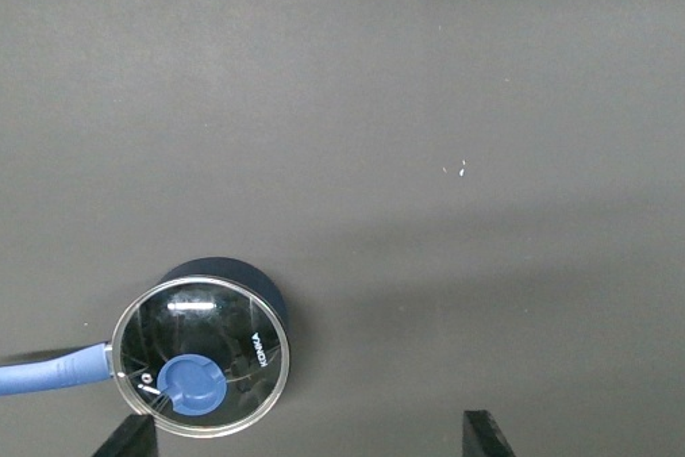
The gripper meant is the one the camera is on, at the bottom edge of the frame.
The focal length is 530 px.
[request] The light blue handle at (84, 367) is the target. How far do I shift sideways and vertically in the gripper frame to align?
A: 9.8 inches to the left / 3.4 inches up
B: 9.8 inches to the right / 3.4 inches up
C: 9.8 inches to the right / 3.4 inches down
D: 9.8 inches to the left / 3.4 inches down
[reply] D
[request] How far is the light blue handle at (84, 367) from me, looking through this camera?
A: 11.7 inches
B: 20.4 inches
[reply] B
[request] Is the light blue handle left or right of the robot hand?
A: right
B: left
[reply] B
